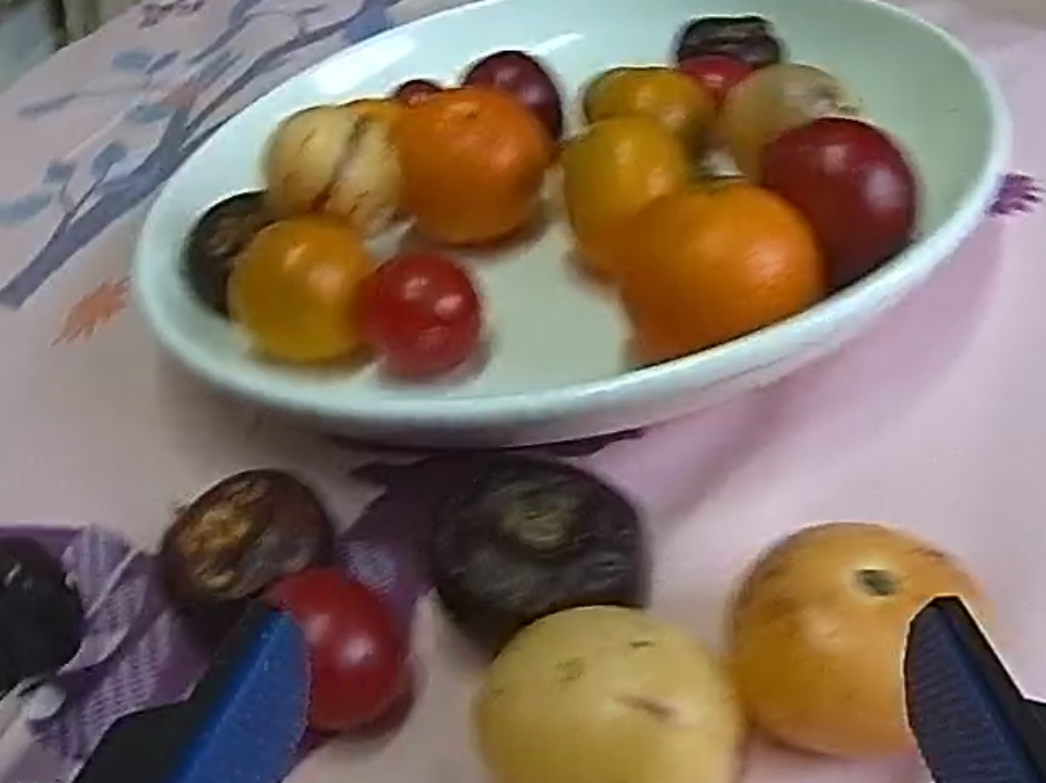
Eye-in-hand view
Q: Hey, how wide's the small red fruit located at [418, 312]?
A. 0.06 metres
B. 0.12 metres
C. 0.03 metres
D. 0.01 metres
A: C
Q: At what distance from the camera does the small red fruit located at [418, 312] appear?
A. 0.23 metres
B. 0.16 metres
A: A
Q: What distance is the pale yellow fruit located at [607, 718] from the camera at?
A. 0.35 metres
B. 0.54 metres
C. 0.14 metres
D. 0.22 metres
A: C
